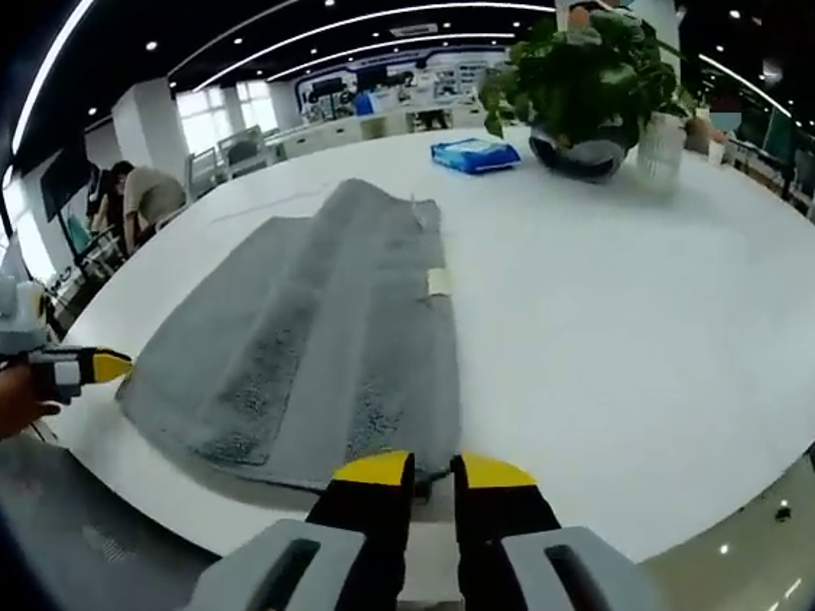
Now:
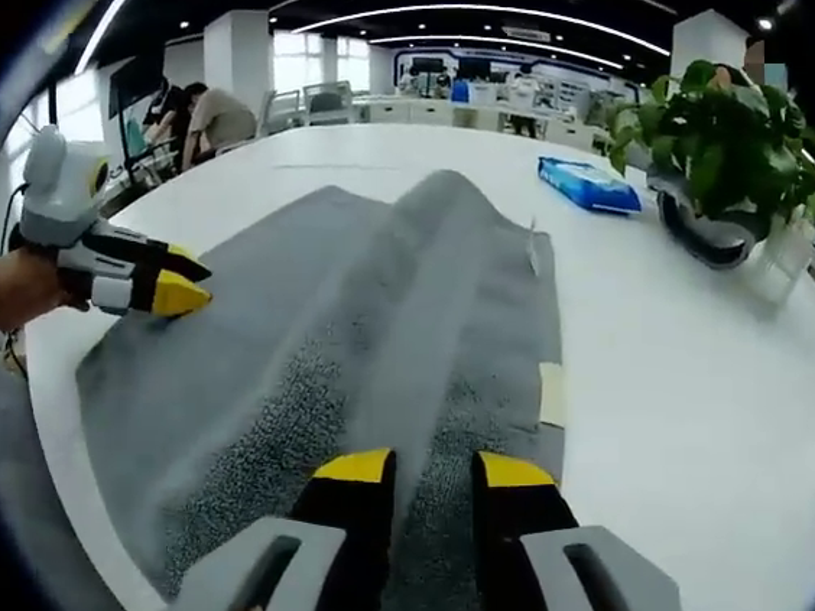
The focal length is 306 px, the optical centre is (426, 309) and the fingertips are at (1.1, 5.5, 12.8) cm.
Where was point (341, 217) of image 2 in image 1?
[269, 250]
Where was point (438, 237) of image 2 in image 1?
[345, 239]
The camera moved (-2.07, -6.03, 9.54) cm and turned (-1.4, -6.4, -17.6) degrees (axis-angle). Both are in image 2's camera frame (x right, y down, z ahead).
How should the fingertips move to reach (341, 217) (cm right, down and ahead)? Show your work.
Match in image 1: (269, 250)
Lens distortion: too large to triangulate
Depth by eye ≈ 27.8 cm
Right of the camera ≈ -8.2 cm
Down from the camera ≈ -9.0 cm
Offset = (right, down, depth) − fingertips = (-8.2, -9.0, 27.8) − (1.1, 5.5, 12.8) = (-9.3, -14.5, 15.0) cm
Between the fingers? no
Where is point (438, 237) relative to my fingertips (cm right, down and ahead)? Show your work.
Match in image 1: (345, 239)
Lens distortion: too large to triangulate
Depth by eye ≈ 23.3 cm
Right of the camera = (x − centre x) × depth ÷ focal length = (438 − 426) × 23.3 ÷ 306 = 0.9 cm
Down from the camera = (y − centre y) × depth ÷ focal length = (237 − 309) × 23.3 ÷ 306 = -5.5 cm
Offset = (right, down, depth) − fingertips = (0.9, -5.5, 23.3) − (1.1, 5.5, 12.8) = (-0.2, -11.0, 10.5) cm
Between the fingers? no
